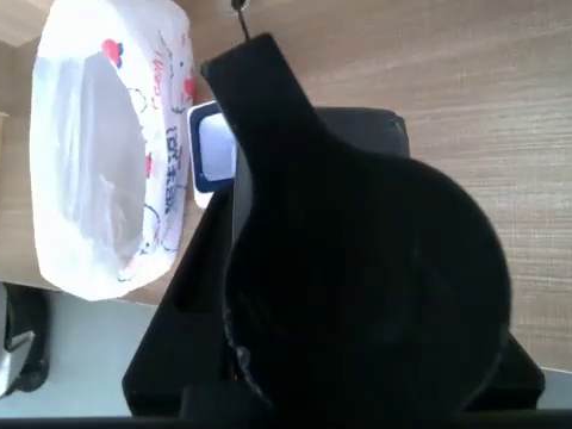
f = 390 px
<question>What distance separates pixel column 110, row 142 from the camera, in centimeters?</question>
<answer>54.0 cm</answer>
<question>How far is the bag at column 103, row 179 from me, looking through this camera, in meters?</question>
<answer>0.537 m</answer>
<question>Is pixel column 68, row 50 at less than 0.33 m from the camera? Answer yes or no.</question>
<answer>No</answer>
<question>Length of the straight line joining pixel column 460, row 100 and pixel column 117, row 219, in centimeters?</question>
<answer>45.3 cm</answer>
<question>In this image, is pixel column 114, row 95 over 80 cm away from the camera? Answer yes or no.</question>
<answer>No</answer>
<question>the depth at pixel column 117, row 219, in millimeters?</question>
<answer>541 mm</answer>
